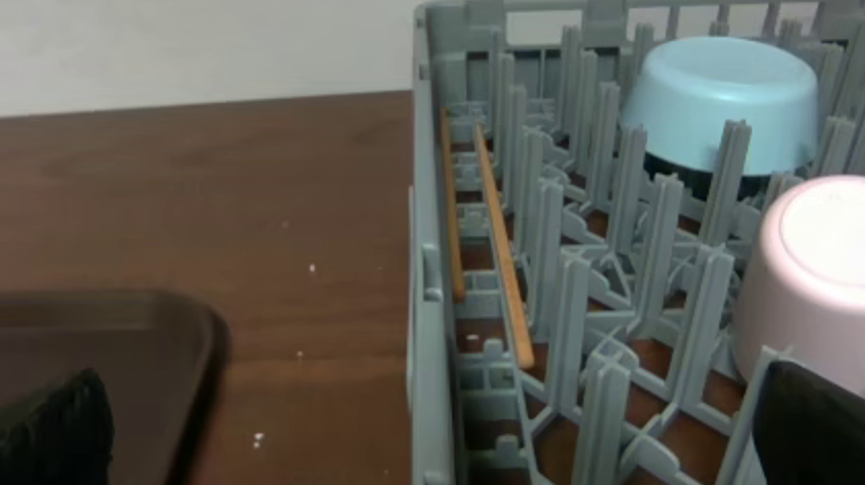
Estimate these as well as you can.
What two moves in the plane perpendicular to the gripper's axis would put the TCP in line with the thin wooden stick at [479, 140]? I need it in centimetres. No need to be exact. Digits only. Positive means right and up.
[4, -11]

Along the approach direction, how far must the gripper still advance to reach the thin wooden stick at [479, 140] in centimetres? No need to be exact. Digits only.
38

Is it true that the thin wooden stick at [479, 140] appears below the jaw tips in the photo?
no

